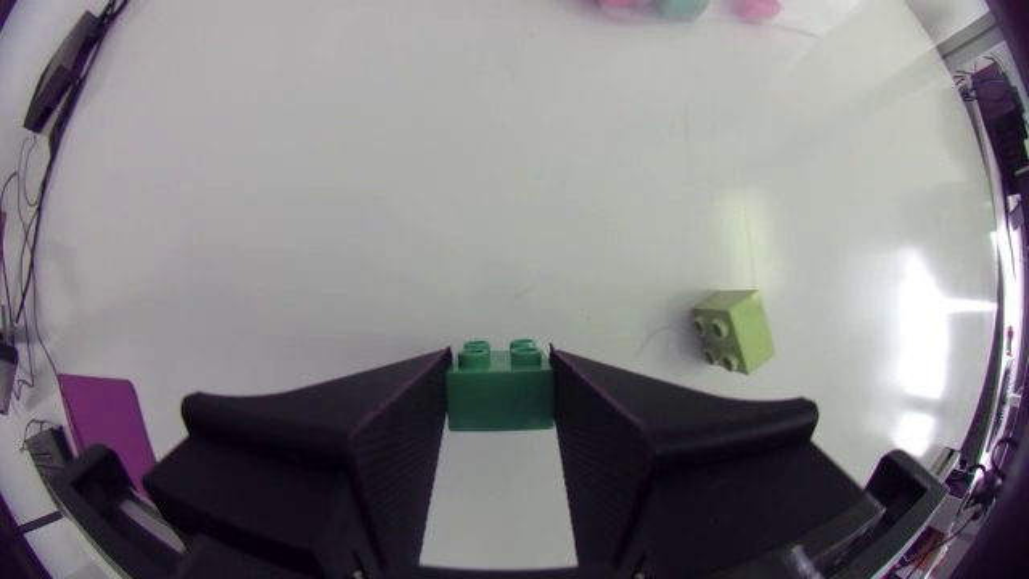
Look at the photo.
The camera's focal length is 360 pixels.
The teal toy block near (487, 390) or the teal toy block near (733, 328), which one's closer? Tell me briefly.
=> Going with the teal toy block near (487, 390).
